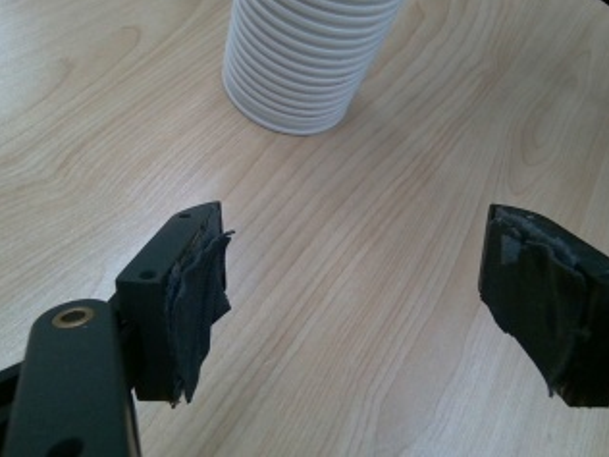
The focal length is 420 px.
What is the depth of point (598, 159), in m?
0.289
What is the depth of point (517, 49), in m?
0.325
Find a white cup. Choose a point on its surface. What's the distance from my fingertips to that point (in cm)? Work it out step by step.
Where the fingertips would meet: pixel (349, 233), depth ≈ 11.2 cm
White cup: pixel (305, 37), depth ≈ 17.0 cm
Ahead = object depth − fingertip depth = 17.0 − 11.2 = 5.8 cm
Right of the fingertips ≈ -1.3 cm
Down from the fingertips ≈ -7.9 cm
Straight-line distance = √(ahead² + right² + down²) = √(5.8² + (-1.3)² + (-7.9)²) = 9.9 cm
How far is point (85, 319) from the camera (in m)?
0.067
